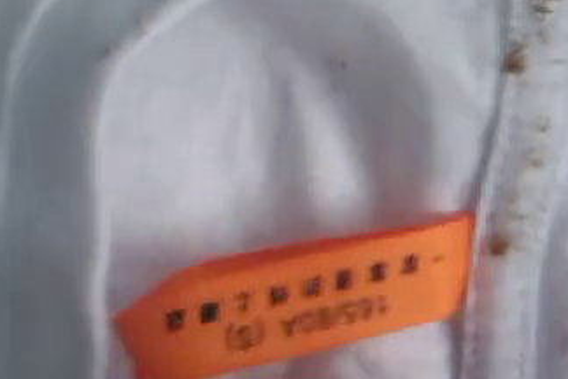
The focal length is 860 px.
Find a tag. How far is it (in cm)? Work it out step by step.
Location: (293, 299)
Endpoints: (120, 341), (472, 256)
Span in the image = √((472 − 120)² + (341 − 256)²) = 362 px
Actual span ≈ 5.0 cm
Distance from the camera = focal length × actual span ÷ span in the image = 860 × 5.0 ÷ 362 = 11.9 cm
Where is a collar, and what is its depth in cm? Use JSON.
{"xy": [521, 190], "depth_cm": 12.3}
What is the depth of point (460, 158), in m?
0.122
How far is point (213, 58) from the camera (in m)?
0.119
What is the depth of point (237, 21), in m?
0.120
